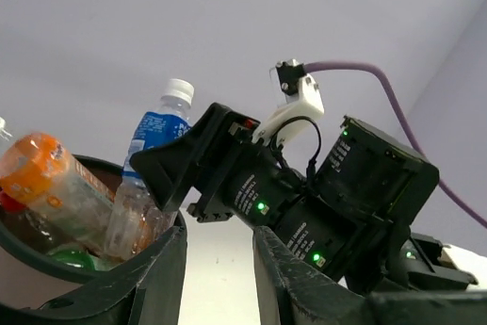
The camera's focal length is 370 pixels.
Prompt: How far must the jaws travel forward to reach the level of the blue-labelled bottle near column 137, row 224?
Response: Approximately 4.8 inches.

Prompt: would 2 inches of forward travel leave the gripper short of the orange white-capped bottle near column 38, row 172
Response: yes

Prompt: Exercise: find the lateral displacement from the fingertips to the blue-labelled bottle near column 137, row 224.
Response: Probably 3.5 inches left.

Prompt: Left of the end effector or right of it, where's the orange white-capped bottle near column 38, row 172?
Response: Hmm, left.

